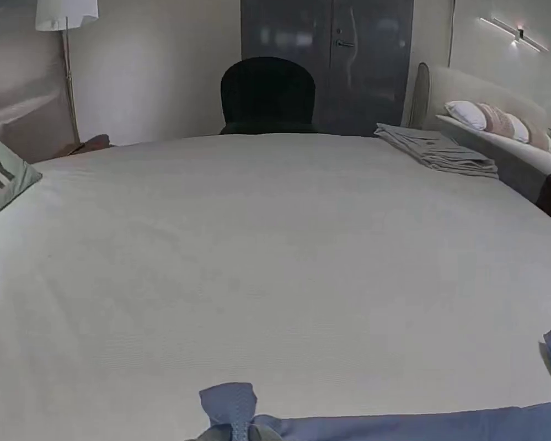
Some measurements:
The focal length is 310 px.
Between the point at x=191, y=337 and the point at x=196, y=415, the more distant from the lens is the point at x=191, y=337.
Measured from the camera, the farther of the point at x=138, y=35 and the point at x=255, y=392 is the point at x=138, y=35.
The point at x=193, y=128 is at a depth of 238.7 centimeters.
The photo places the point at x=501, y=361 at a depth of 26.1 centimeters.
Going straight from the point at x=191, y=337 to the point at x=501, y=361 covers 33.2 centimeters.
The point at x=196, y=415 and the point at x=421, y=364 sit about 21.4 centimeters from each other.
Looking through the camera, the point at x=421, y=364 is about 26.0 centimeters away.
